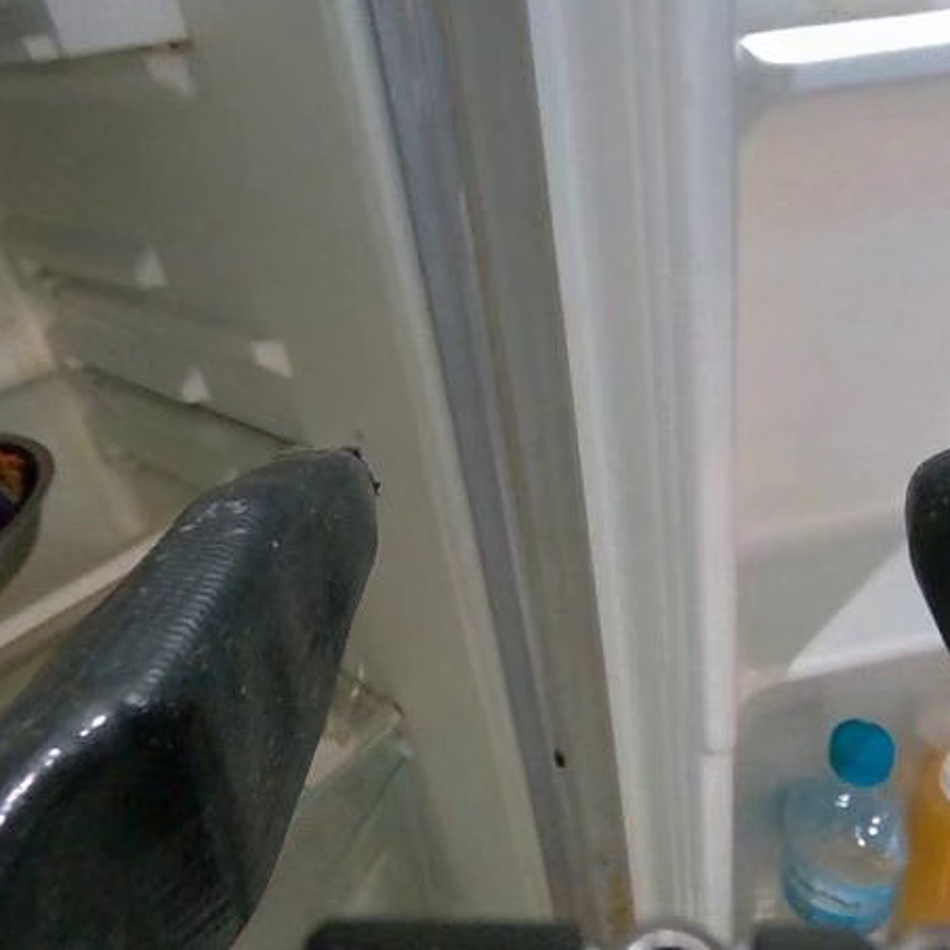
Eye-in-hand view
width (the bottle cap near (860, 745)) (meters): 0.030
